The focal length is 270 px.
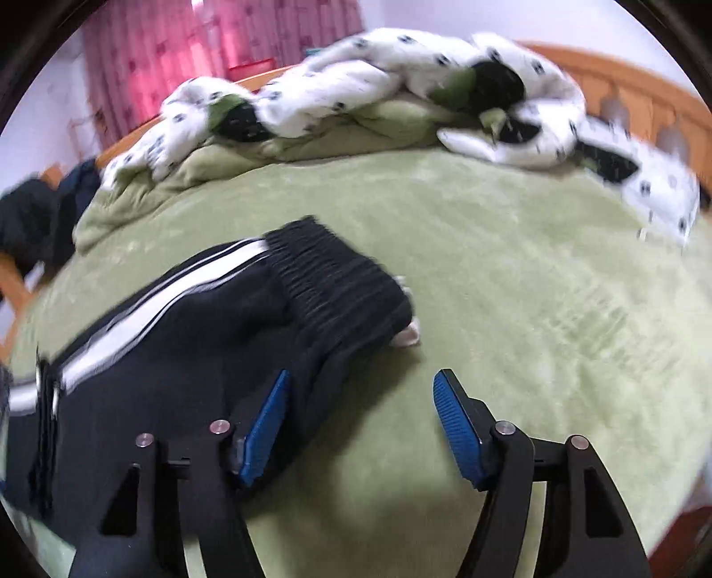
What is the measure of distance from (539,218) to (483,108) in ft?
0.998

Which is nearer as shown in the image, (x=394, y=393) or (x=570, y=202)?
(x=394, y=393)

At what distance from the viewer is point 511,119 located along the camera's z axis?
0.364m

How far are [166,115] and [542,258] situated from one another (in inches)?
32.36

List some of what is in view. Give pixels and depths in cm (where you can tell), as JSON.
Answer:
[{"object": "ribbed black waistband", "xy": [337, 284]}, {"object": "pants", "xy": [177, 364], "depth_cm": 15.9}]

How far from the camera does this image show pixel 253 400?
0.287ft

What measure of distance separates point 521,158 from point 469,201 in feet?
0.678

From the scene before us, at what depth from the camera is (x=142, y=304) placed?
0.206 meters

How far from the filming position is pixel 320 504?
0.118 meters

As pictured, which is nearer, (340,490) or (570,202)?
(340,490)

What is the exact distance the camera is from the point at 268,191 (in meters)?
0.429

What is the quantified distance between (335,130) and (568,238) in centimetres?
48.3

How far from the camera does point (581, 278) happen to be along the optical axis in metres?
0.201

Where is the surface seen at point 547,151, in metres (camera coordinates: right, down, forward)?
(0.333, -0.272, 0.352)

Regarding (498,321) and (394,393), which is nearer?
(394,393)

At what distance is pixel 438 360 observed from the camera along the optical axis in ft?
0.569

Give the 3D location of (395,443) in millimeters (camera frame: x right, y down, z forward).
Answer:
(20, 79, 141)

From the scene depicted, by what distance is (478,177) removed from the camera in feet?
1.227
